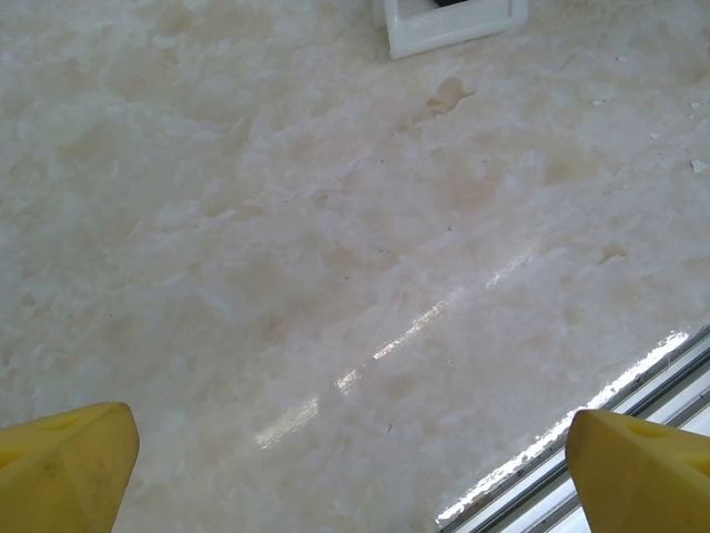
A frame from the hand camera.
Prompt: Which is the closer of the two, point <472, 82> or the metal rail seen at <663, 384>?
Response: The metal rail seen at <663, 384>

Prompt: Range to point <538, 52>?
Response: 39.5cm

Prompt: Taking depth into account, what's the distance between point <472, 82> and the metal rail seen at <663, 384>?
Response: 29.3cm

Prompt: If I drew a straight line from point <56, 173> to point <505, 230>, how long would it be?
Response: 40.4cm

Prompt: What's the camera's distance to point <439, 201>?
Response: 37.0cm

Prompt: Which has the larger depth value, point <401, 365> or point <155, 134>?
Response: Point <155, 134>

